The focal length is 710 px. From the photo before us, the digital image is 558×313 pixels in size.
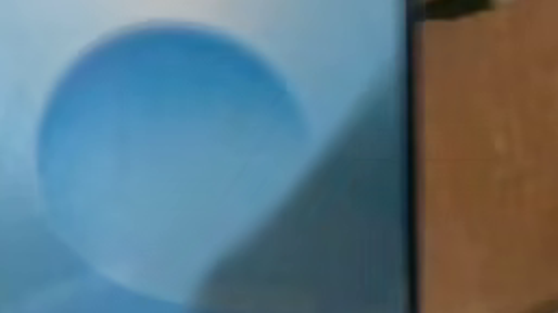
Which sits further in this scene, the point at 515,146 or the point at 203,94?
the point at 515,146

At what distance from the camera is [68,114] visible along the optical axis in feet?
0.34

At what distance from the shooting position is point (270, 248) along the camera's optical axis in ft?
0.38

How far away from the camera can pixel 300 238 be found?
11.5 centimetres

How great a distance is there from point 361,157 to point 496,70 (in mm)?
198

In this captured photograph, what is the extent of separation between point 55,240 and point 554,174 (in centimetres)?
31.4

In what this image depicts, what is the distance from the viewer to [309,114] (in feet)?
0.36

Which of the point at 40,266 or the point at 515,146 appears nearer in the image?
the point at 40,266

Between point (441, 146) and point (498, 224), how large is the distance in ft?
0.32

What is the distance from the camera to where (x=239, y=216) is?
0.11 m

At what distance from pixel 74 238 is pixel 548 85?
252 millimetres

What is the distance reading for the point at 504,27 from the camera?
0.27m

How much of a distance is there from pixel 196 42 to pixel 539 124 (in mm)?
262

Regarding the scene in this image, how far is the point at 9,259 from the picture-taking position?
11.0 cm

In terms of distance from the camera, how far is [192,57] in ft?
0.34

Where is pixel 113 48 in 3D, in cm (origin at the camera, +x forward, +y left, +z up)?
(10.3, 2.4, 1.6)

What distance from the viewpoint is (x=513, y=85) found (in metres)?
0.30

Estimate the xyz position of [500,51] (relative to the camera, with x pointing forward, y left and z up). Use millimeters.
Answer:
(285, -85, 40)

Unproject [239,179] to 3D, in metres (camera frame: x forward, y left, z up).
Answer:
(0.111, 0.006, -0.004)

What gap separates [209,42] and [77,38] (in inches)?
0.76

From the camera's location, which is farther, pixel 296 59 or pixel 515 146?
pixel 515 146
